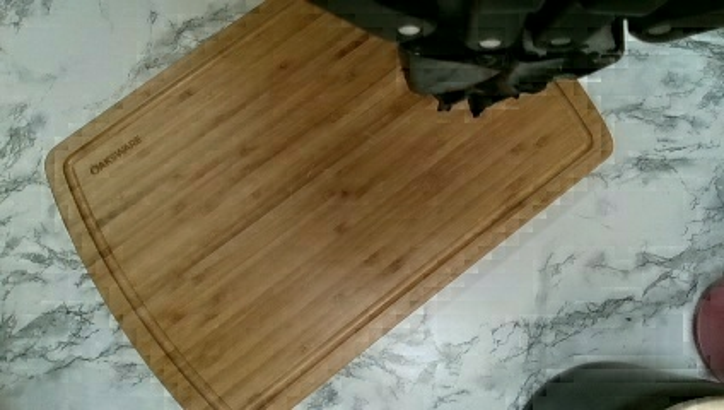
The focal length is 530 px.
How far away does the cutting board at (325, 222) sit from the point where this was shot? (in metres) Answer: About 0.431 metres from the camera.
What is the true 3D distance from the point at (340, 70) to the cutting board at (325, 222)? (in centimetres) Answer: I'd say 13.5 centimetres.
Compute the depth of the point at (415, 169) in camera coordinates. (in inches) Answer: 17.2 inches or so.
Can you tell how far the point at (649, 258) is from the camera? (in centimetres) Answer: Estimated at 43.0 centimetres.
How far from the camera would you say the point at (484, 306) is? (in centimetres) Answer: Roughly 42.0 centimetres.
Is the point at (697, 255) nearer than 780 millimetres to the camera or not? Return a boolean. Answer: True
